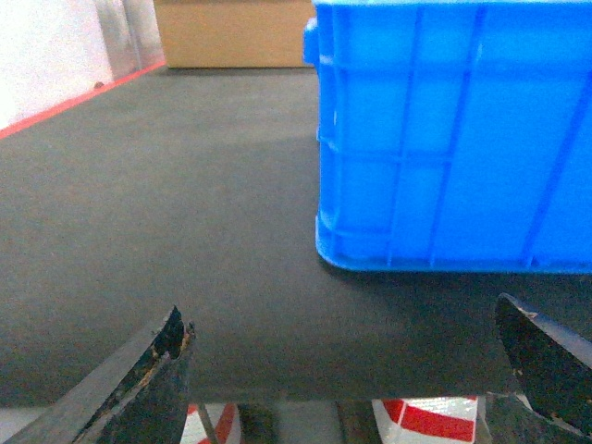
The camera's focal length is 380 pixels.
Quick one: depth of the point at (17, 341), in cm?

23.6cm

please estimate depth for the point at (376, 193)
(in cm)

22.2cm

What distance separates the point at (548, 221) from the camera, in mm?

227mm

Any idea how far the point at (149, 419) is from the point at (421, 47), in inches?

7.0in

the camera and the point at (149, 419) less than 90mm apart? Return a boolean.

true

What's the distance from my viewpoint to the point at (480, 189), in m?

0.212m

